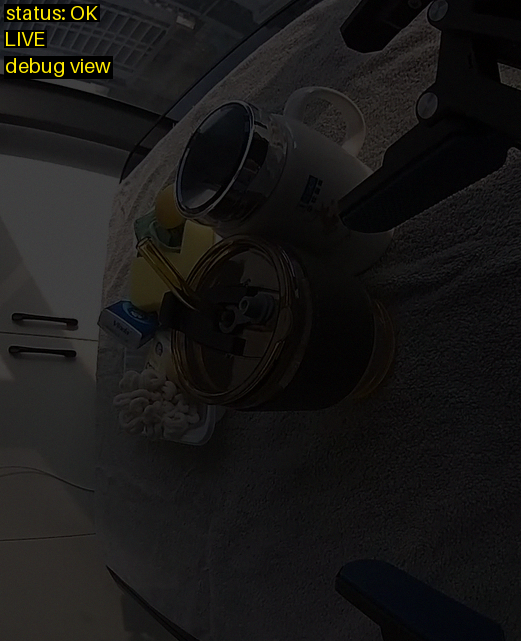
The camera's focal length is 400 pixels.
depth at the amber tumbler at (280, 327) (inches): 6
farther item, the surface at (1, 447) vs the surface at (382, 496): surface at (1, 447)
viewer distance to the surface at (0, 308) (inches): 24
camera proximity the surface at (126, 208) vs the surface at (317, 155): surface at (317, 155)
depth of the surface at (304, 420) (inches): 11
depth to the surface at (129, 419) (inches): 14
